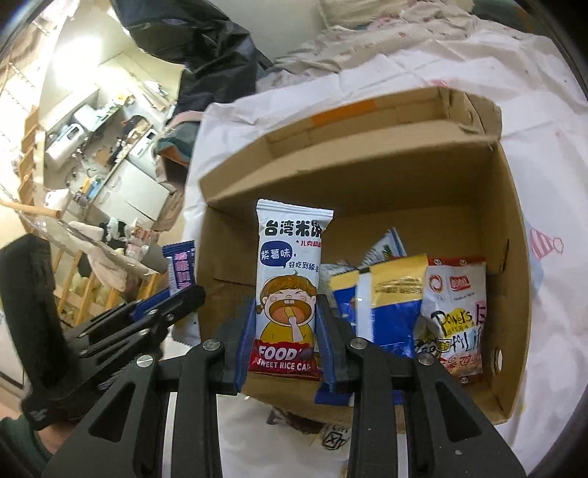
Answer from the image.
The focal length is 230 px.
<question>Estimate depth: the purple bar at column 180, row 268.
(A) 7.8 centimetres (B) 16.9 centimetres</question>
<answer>B</answer>
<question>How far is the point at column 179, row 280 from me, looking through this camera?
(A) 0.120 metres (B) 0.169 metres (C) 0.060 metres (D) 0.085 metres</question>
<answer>B</answer>
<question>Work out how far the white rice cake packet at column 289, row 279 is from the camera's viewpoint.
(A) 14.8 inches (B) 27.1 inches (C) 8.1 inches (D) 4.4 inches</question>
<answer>D</answer>
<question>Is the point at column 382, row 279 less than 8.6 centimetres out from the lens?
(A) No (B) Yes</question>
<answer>A</answer>
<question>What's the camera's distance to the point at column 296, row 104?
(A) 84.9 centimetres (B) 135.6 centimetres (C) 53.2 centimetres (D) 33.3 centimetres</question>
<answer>C</answer>
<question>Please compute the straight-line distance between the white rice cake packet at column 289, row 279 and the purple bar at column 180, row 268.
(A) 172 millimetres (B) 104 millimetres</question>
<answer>B</answer>
